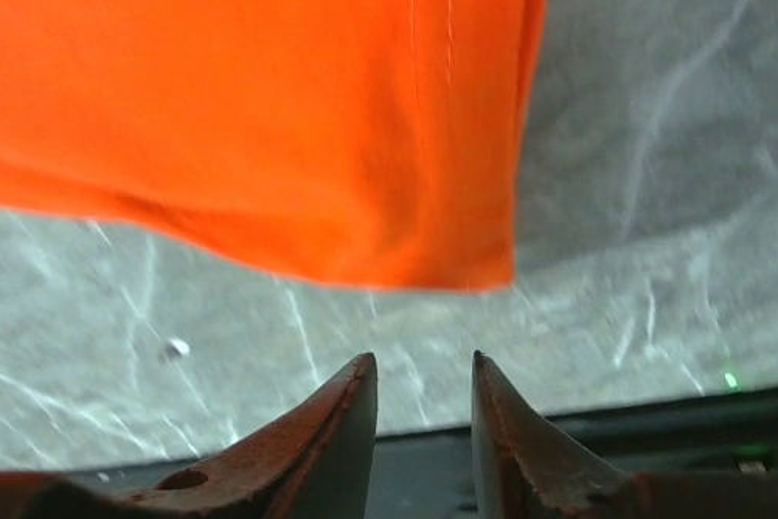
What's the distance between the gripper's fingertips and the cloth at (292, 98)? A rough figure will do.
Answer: Distance is 0.07 meters.
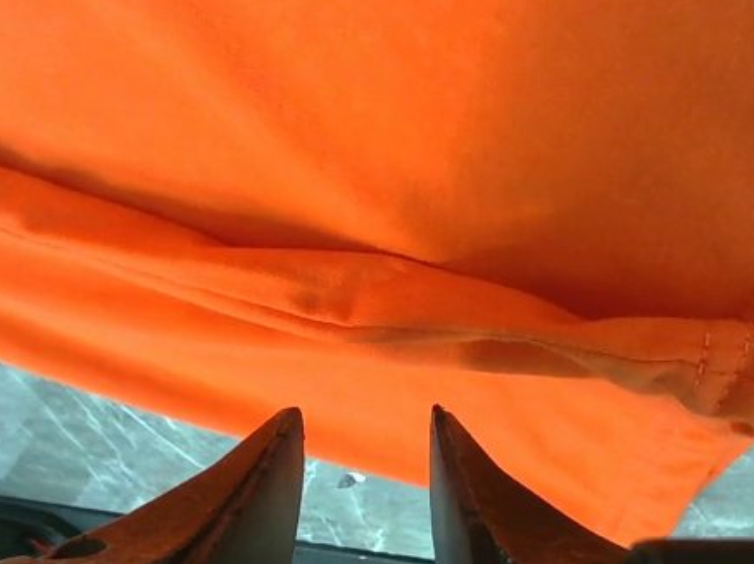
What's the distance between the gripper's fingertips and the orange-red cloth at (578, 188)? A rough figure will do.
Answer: Distance is 0.07 meters.
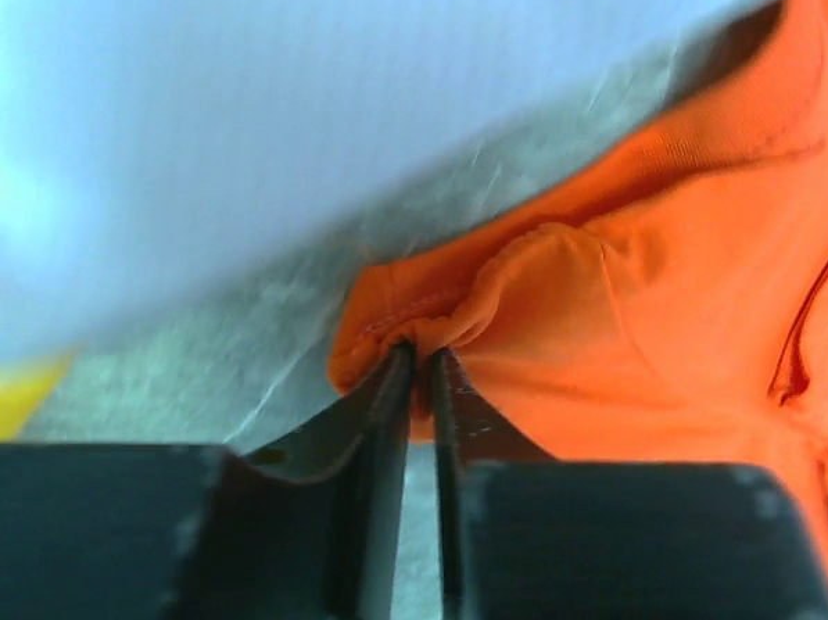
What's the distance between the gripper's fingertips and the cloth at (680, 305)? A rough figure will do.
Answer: Distance is 0.08 meters.
